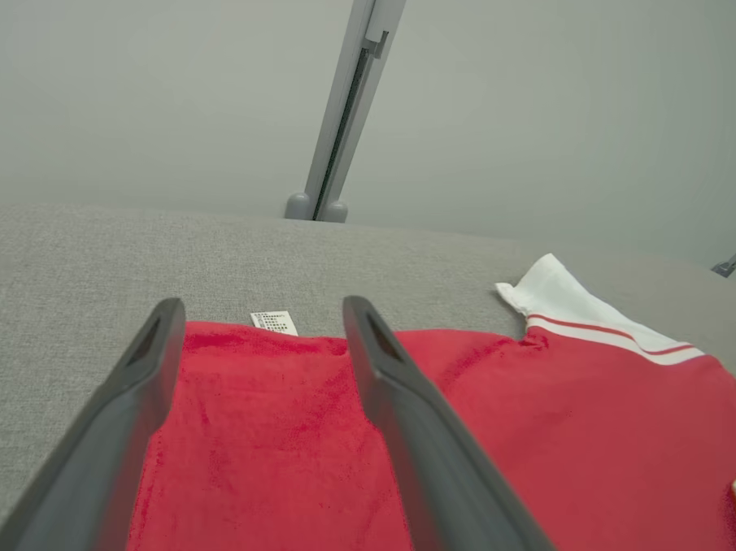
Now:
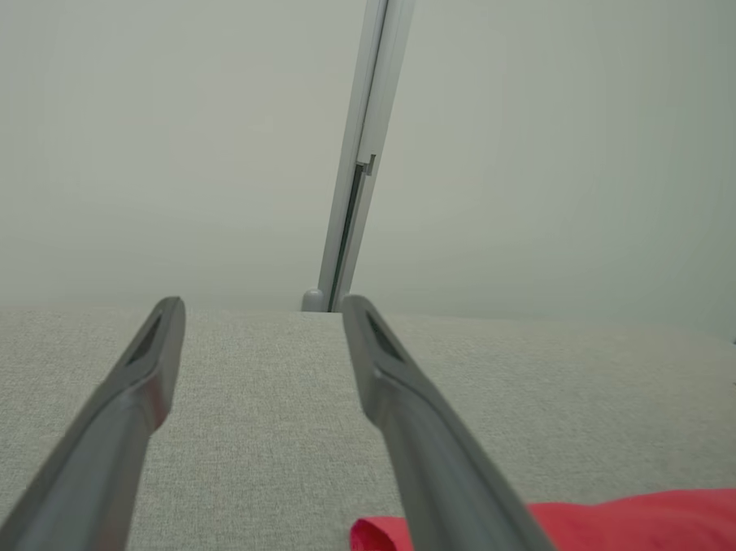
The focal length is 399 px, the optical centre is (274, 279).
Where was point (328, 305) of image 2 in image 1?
[315, 211]
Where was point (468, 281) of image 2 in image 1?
[465, 194]
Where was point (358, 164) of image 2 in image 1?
[364, 47]
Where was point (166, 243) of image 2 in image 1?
[130, 129]
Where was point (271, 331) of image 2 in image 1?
[258, 241]
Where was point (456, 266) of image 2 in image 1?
[456, 177]
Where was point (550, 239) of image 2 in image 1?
[559, 153]
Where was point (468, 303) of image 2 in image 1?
[461, 218]
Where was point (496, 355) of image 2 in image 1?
[509, 281]
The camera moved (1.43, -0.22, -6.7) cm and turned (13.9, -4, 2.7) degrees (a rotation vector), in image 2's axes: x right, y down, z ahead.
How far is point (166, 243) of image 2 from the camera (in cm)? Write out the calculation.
In image 1: (130, 129)
Lens distortion: small
With the camera's turn undone = (130, 129) rotated by (-13.9, 4, -2.7) degrees = (164, 240)
Disparity in y = 240 - 243 = -3 px, too small to triangulate
Depth by eye: about 72.3 cm
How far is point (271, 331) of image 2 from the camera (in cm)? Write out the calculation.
In image 1: (258, 241)
Lens distortion: small
With the camera's turn undone = (258, 241) rotated by (-13.9, 4, -2.7) degrees = (287, 338)
Disparity in x = 287 - 271 = 16 px
Pixels from centre = 287 - 274 = 13 px
Depth = (focal length * move right - pixels from centre * move ahead) / disparity = (399 * 1.43 - 13 * (-6.7)) / 16 = (570.57 - (-87.1)) / 16 = 657.67 / 16 = 41.1 cm
